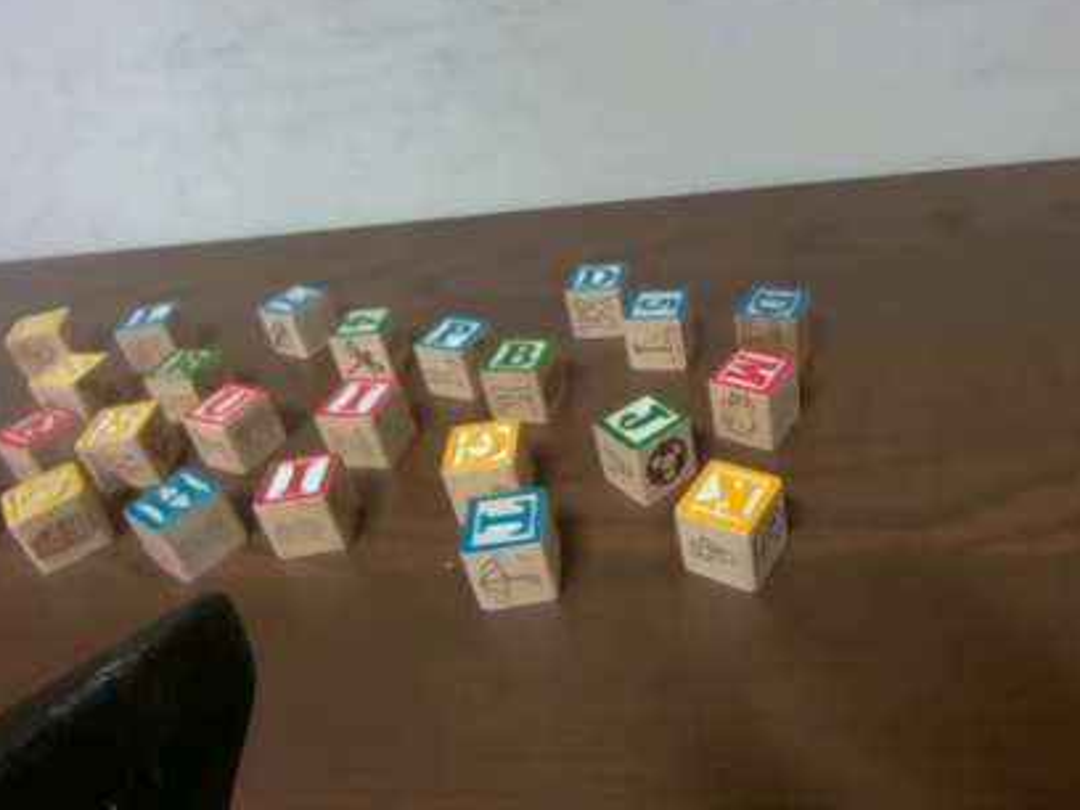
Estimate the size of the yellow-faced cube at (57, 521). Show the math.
Actual span ≈ 4.1 cm
Edge pixels: (35, 476), (76, 559)
Span in pixels = √((76 - 35)² + (559 - 476)²) = 93 px
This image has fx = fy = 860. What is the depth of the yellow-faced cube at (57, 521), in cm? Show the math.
Distance from the camera = focal length · actual span / span in pixels = 860 · 4.1 / 93 = 37.9 cm
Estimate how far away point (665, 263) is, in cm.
53.5
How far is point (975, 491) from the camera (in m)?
0.334
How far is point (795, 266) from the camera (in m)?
0.508
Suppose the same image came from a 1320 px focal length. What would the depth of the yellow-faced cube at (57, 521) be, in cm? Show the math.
Distance from the camera = focal length · actual span / span in pixels = 1320 · 4.1 / 93 = 58.2 cm
